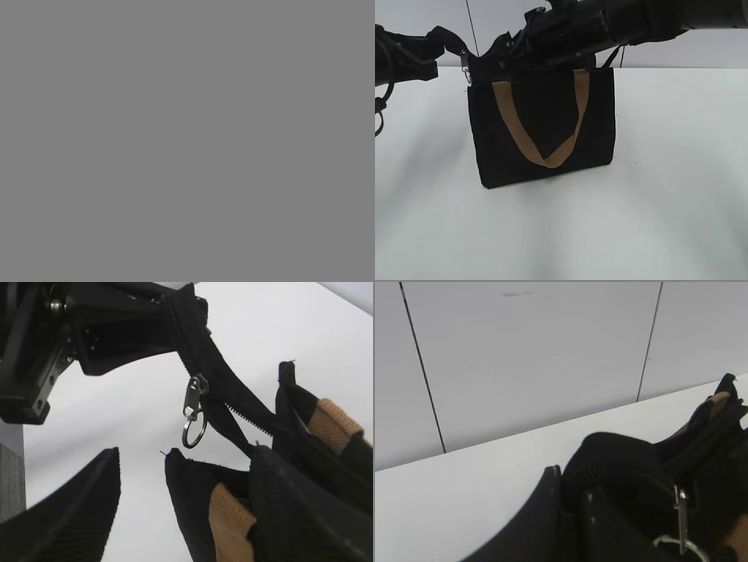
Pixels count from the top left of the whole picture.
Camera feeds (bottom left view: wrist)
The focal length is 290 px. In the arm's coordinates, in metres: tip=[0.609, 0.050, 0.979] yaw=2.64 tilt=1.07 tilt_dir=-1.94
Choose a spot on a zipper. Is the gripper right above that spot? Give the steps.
Zipper: at (192, 358)
Spot straight below the gripper: (231, 556)
Offset right in the picture ~ 0.006 m (measured parallel to the ground, though from here the point appears left of the landing spot)
Offset up in the picture ~ 0.062 m
Picture right, in the arm's axes = (cos(yaw), sin(yaw)) = (cos(2.64), sin(2.64)) = (-0.877, 0.481)
Picture up, in the arm's axes = (-sin(yaw), cos(yaw)) = (-0.481, -0.877)
Move = offset right * picture right + offset up * picture up = 0.006 * (-0.877, 0.481) + 0.062 * (-0.481, -0.877) = (-0.035, -0.051) m
New position = tip + move = (0.609, 0.050) + (-0.035, -0.051) = (0.574, -0.001) m
Length of the move = sqrt((-0.035)**2 + (-0.051)**2) = 0.062 m
Lined up (within 0.02 m)? 0.062 >= 0.02, so no
